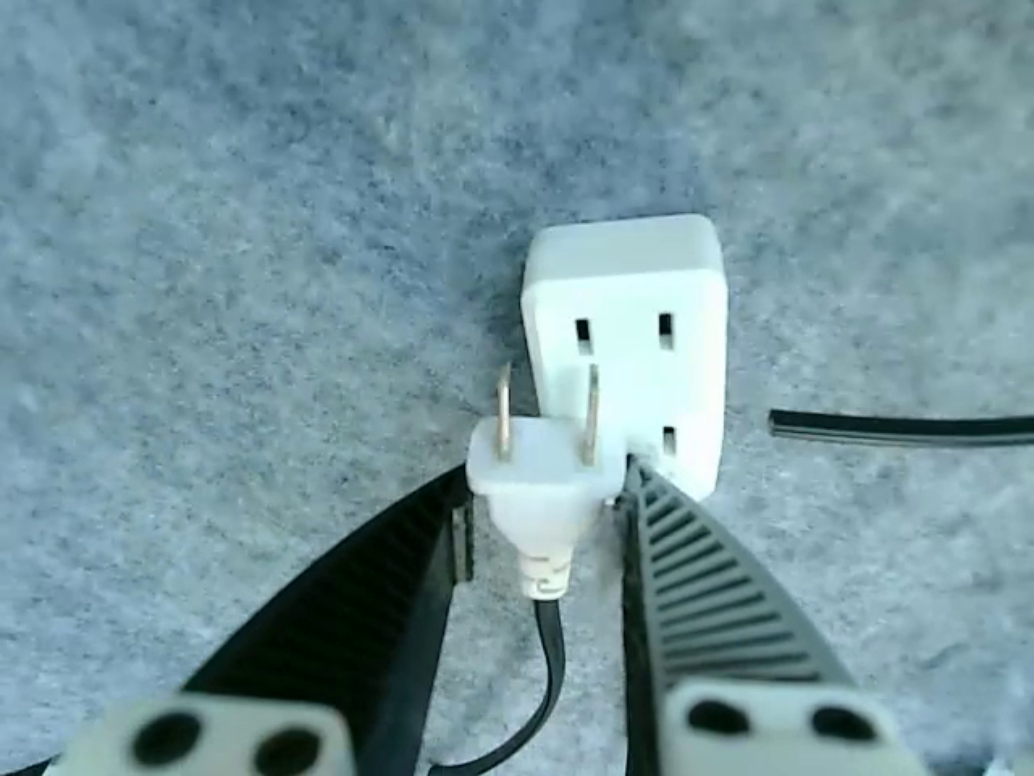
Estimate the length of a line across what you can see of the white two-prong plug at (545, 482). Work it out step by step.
Physical size: about 2.6 cm
Endpoints: (469, 482), (622, 482)
Size in the image = 622 - 469 = 153 px
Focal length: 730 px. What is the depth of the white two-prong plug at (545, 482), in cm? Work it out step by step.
Distance from the camera = focal length * physical size / size in the image = 730 * 2.6 / 153 = 12.4 cm
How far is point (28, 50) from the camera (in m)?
0.113
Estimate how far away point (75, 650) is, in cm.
21.0
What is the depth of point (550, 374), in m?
0.123
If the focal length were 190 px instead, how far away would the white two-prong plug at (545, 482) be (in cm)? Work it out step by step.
Distance from the camera = focal length * physical size / size in the image = 190 * 2.6 / 153 = 3.2 cm
